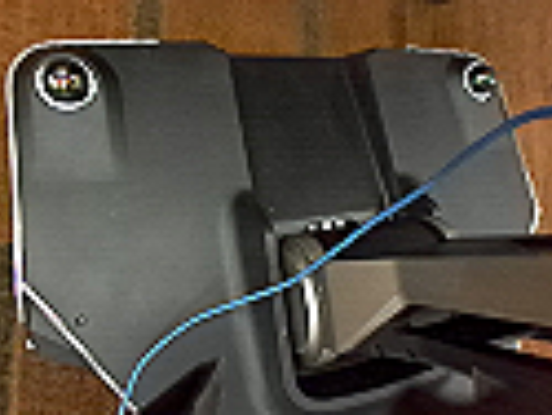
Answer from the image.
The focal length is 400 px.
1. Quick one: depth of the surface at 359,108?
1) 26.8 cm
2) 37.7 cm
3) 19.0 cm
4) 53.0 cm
4
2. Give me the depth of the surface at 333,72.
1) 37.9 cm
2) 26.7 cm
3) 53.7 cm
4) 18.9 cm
3
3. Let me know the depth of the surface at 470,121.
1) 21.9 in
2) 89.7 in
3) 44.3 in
1
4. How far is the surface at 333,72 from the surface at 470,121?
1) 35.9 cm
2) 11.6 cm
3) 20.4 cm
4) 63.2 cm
3
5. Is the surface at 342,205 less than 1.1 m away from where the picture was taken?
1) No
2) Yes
2
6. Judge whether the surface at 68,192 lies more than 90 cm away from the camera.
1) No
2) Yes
1
